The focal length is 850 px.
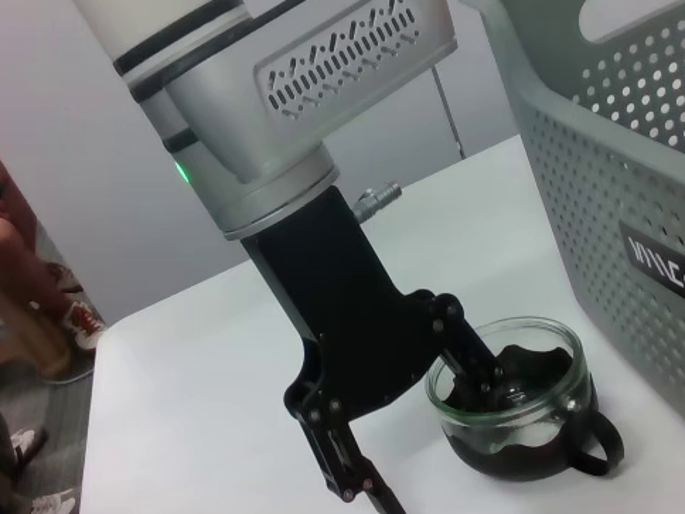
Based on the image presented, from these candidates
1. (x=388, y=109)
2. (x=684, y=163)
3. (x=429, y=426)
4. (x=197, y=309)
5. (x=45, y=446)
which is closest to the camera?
(x=684, y=163)

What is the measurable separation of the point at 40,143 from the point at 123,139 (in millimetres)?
79

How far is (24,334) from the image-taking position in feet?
7.356

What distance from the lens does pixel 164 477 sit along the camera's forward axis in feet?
1.694

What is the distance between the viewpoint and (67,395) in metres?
2.241

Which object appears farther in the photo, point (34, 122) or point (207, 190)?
point (34, 122)

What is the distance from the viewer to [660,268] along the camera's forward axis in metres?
0.324

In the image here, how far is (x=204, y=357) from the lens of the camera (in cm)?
62.3

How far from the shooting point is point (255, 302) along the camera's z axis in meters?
0.667

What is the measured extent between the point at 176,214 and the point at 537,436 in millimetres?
569

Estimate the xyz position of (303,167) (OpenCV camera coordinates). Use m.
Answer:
(-0.014, -0.033, 0.318)

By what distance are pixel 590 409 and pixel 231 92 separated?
22.1 centimetres

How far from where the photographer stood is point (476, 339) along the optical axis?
39.3 cm

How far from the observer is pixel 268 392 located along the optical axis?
551 millimetres

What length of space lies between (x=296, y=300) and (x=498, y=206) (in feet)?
1.107

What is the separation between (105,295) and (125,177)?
12.9 centimetres

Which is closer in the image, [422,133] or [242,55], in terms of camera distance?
[242,55]

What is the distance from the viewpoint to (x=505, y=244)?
0.592 metres

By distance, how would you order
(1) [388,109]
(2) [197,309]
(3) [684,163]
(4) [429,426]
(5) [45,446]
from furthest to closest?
(5) [45,446] > (1) [388,109] > (2) [197,309] > (4) [429,426] > (3) [684,163]

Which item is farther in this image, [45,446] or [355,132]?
[45,446]

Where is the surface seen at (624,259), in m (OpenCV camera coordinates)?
(0.117, 0.001, 0.355)

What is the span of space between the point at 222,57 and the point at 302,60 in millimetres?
27

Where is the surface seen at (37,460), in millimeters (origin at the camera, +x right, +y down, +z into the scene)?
(-713, 478, 2028)
